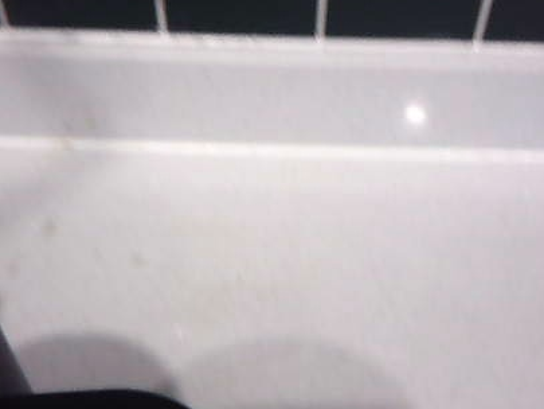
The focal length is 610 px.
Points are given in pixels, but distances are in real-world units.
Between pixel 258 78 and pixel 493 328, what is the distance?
0.514 ft

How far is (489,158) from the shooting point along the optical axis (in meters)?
0.326

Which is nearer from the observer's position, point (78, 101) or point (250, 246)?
point (250, 246)

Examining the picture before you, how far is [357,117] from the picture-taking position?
0.314 meters

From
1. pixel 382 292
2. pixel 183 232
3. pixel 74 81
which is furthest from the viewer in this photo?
pixel 74 81

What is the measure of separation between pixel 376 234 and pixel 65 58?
171mm

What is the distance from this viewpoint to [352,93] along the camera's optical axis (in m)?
0.305

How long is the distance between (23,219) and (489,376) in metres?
0.210

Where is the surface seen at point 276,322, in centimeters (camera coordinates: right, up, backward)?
(0.2, -4.7, -24.0)

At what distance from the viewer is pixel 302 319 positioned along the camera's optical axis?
24.2 cm

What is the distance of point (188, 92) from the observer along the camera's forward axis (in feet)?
1.003

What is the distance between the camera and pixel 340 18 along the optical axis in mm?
293

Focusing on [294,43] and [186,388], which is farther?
[294,43]

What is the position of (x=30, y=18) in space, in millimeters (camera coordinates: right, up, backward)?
(-115, 88, -294)

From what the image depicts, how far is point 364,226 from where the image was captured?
284 millimetres

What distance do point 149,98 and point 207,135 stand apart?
0.035 metres

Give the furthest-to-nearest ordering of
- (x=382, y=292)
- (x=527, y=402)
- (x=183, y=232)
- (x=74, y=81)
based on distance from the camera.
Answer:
(x=74, y=81) > (x=183, y=232) > (x=382, y=292) > (x=527, y=402)

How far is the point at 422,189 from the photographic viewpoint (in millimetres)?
306

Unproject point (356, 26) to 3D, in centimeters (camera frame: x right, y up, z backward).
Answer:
(4.0, 8.5, -29.6)

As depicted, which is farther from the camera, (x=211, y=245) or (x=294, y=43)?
(x=294, y=43)

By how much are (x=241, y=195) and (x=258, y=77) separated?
0.058 meters

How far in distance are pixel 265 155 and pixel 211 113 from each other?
0.118 feet

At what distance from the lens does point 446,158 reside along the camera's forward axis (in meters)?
0.325
